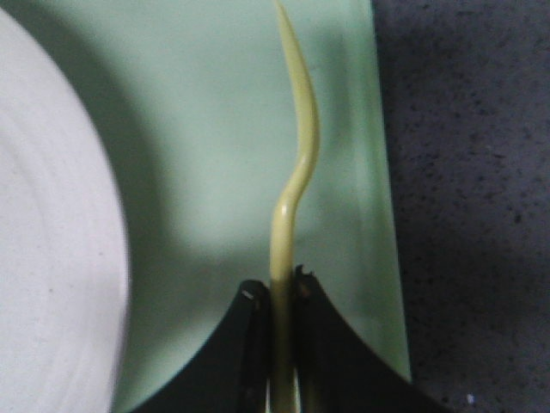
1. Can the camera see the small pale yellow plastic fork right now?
Yes.
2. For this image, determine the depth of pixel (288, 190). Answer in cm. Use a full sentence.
The z-distance from the camera to pixel (288, 190) is 12.7cm.
